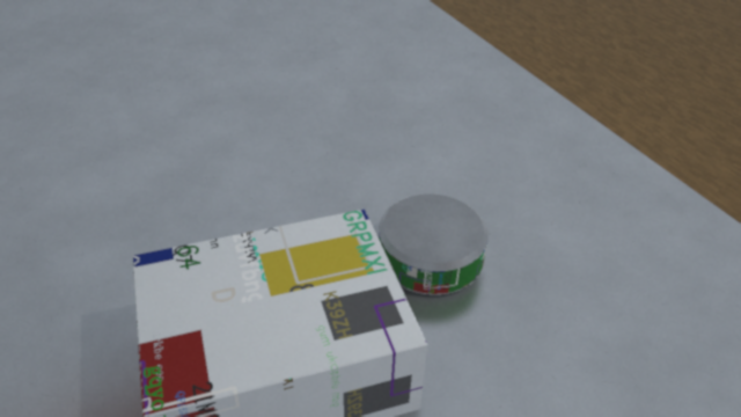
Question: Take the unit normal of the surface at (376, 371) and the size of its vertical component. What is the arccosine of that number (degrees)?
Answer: 90°

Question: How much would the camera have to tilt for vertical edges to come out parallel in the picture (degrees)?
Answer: 42°

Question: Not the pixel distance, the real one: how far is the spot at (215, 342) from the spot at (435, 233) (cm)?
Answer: 19.4 centimeters

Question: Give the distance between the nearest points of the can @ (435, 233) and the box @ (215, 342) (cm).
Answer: 1.5 centimeters

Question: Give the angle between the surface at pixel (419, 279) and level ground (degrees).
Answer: 90°

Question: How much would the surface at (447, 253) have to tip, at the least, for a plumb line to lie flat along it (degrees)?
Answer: 90°

